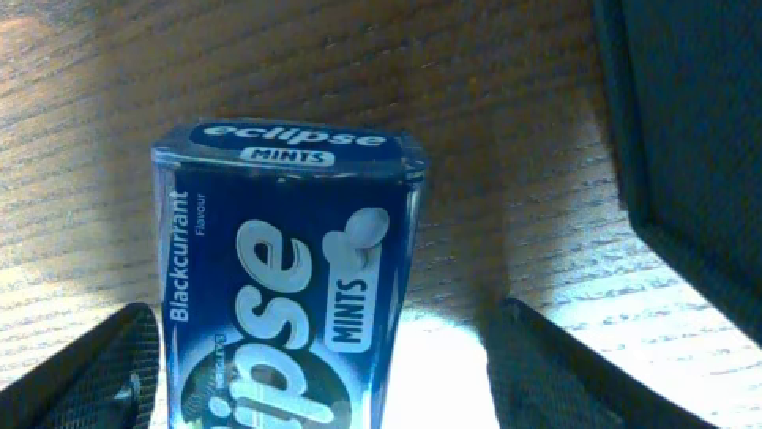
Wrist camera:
### How far apart sideways are the gripper tips and the blue Eclipse gum box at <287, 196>, and in what direction? Answer in cm.
left by 0.4 cm

### In the gripper's own frame, where vertically is the blue Eclipse gum box compared with the gripper's line of pointing?
[1] up by 3.7 cm [2] down by 3.7 cm
1

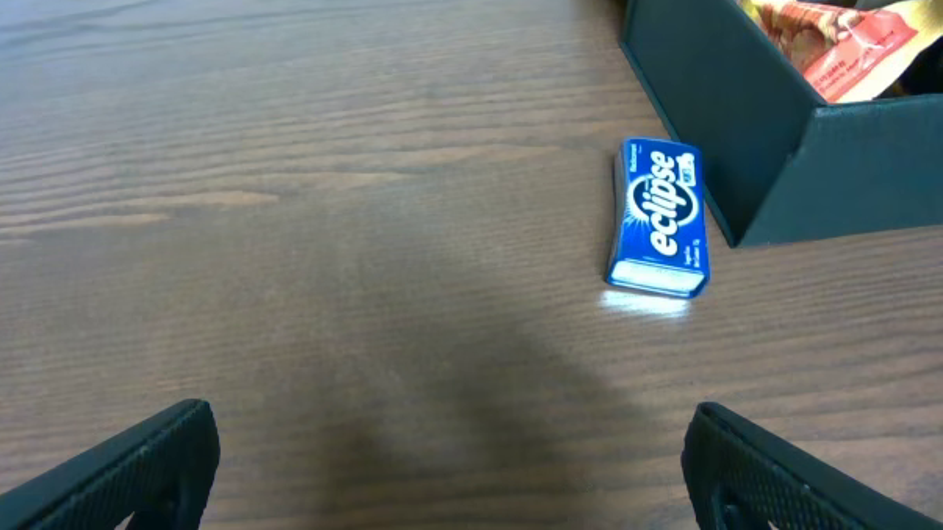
### How far apart sideways are the gripper tips and the small blue packet at <659, 261>, and in what direction?
[1] right by 8.8 cm [2] left by 8.8 cm
1

### In the gripper's own frame, where vertically is the box at <823, 169> compared with the gripper's line of pointing? Answer in cm.
up by 1.4 cm

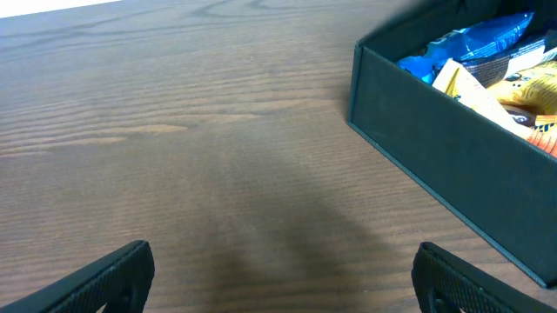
### How far apart sideways are the gripper tips and the yellow wrapper at <526, 90>, and in what direction?
[1] right by 20.3 cm [2] left by 20.3 cm
1

### In the gripper's own frame, where vertically is the yellow wrapper at <526, 90> compared with the gripper's line of pointing?
[1] up by 2.0 cm [2] down by 2.0 cm
1

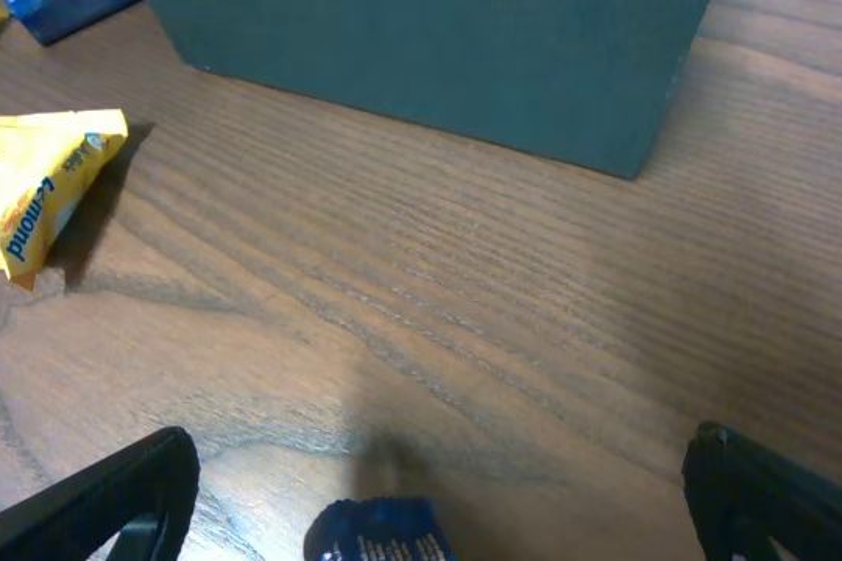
### How far apart sideways are the gripper tips and the small blue packet at <381, 529>, and in what direction? Answer in cm.
left by 1.3 cm

### In the gripper's own frame, where vertically is the yellow packet at <24, 162> compared with the gripper's line of pointing?
[1] down by 3.5 cm [2] up by 3.5 cm
2

